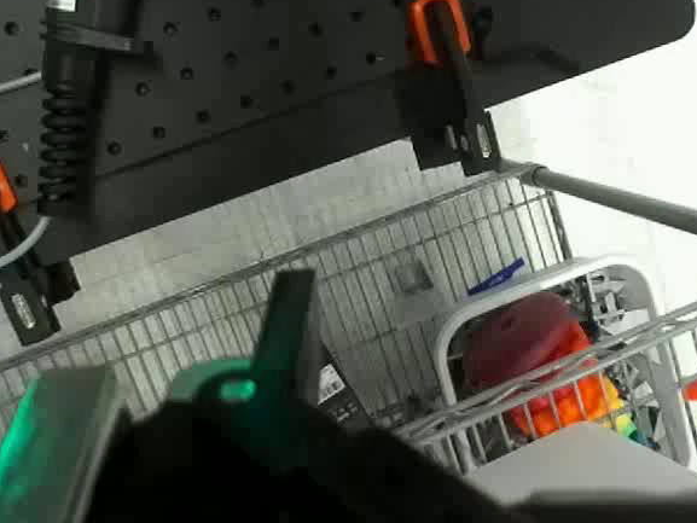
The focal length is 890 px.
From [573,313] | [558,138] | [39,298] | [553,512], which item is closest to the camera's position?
[553,512]

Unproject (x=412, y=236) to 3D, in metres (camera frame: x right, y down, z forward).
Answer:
(0.091, -0.036, 1.247)

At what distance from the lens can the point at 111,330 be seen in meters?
1.197

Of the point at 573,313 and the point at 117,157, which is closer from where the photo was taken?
the point at 117,157

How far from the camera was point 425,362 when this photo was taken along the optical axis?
128.6 centimetres

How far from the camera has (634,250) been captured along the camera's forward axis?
1377mm

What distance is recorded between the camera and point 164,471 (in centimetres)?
10.9

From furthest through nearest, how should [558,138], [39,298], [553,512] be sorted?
[558,138], [39,298], [553,512]

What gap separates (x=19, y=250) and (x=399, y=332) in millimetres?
844

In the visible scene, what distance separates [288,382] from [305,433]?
13 mm

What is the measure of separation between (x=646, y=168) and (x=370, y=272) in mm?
498

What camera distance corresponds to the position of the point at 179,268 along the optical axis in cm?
121.9

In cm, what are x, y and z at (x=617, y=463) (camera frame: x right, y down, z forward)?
(17.2, 12.9, 56.4)

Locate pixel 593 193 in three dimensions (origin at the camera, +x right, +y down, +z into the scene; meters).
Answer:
(0.303, -0.083, 1.071)

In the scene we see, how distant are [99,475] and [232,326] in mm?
1141

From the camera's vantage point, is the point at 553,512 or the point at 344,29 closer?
the point at 553,512

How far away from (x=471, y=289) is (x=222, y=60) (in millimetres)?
813

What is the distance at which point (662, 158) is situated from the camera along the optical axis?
1391 mm

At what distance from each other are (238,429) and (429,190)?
1.161 m

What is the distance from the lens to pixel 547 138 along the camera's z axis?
1.345m

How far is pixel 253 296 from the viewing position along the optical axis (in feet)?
4.037

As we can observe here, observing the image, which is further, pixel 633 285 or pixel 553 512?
pixel 633 285

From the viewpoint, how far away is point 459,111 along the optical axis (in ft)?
1.687
